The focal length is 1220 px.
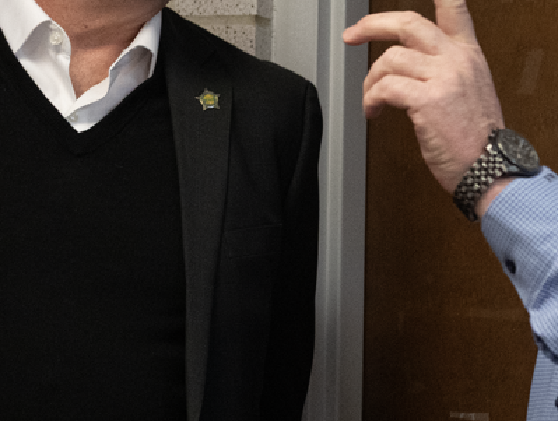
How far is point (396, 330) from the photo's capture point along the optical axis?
8.72 feet

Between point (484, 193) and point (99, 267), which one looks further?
point (99, 267)

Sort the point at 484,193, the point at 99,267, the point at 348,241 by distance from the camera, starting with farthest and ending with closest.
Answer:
1. the point at 348,241
2. the point at 99,267
3. the point at 484,193

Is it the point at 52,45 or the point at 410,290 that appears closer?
the point at 52,45

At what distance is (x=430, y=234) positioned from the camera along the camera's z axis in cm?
263

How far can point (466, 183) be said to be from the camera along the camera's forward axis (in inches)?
51.1

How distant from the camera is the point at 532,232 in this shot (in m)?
1.23

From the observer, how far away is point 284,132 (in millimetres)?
2164

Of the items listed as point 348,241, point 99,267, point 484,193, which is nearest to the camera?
point 484,193

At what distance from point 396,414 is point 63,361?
37.6 inches

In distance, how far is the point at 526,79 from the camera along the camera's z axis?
2.54 m

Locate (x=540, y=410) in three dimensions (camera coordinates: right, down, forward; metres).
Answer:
(0.35, 0.27, 1.64)

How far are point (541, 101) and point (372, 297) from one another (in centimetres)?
56

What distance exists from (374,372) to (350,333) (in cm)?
13

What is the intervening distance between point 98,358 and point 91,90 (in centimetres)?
43

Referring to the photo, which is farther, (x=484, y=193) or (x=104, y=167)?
(x=104, y=167)

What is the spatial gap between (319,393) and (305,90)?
69 cm

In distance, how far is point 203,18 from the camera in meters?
2.49

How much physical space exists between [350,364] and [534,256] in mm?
1425

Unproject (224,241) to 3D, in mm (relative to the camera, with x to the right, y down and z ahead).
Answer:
(-88, 49, 2012)

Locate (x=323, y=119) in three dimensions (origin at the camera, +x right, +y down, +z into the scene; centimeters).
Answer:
(9, -18, 239)

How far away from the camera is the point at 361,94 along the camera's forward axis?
8.66 ft

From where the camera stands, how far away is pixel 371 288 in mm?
2666
